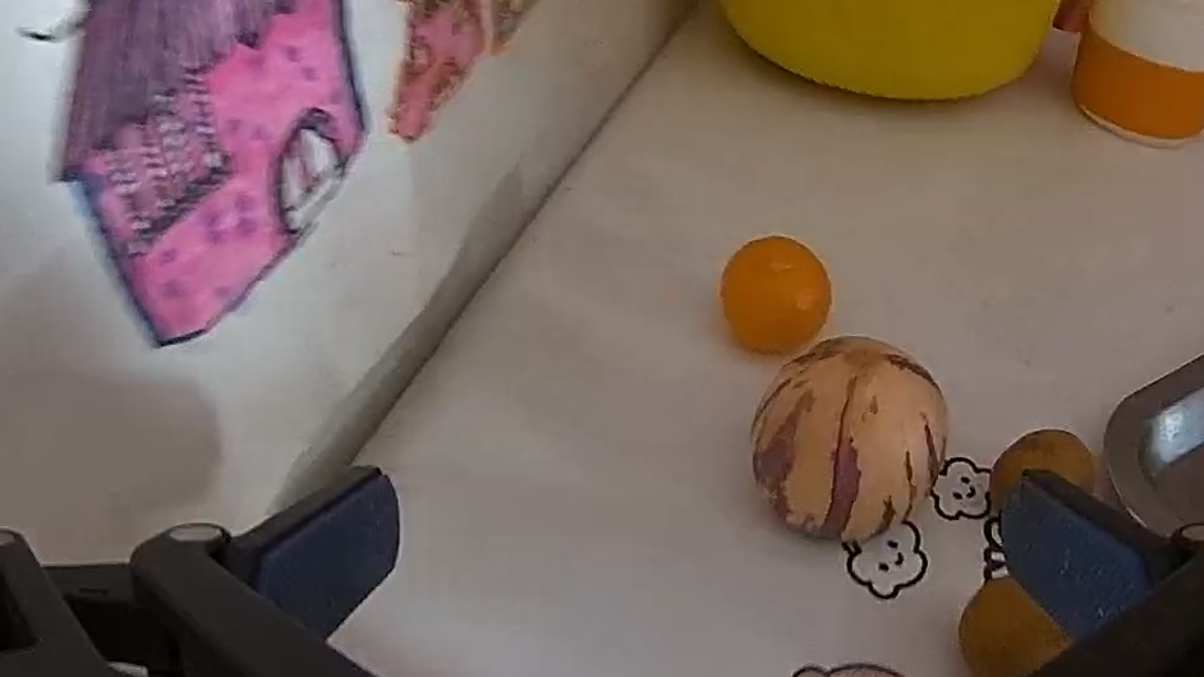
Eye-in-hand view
To move the brown fruit at (1051, 442) toward the middle of the image, do I slide it right or left?
left

Imagine wiping the image blank with a sideways stroke beginning at the left border. Does the brown fruit at (1051, 442) vanish ahead of the centre point?
no

